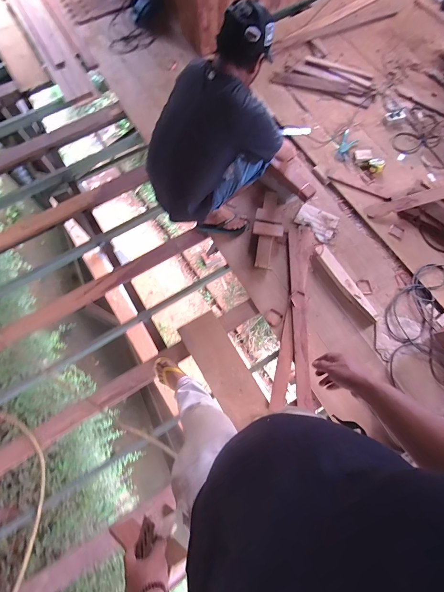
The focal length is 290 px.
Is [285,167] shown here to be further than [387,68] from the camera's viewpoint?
No

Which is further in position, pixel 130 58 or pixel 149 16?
pixel 149 16

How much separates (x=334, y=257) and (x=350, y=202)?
0.353 metres

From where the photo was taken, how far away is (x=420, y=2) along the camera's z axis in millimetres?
1806

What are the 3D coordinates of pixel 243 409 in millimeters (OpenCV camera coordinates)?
(95, 499, 1248)

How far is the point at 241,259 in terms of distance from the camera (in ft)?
4.759

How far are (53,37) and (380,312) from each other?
8.469 feet

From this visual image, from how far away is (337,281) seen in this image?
1.389 meters

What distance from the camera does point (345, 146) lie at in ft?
5.295

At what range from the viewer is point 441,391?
48.42 inches

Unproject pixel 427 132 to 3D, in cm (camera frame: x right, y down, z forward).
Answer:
(115.6, -92.3, 161.7)

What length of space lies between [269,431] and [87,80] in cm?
226.4

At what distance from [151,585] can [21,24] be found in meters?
2.963

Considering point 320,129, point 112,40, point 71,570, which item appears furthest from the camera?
point 112,40

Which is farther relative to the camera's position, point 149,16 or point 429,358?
point 149,16

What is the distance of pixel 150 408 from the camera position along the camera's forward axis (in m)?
1.594

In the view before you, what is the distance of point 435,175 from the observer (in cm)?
156.4

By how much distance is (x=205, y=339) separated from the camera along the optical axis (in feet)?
4.348

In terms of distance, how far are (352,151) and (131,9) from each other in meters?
1.746

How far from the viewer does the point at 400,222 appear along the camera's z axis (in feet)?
4.875

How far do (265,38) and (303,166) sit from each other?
2.363ft

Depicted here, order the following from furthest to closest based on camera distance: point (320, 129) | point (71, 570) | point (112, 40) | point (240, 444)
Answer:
point (112, 40), point (320, 129), point (71, 570), point (240, 444)

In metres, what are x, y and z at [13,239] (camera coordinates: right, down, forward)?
(-1.127, -0.305, 1.572)
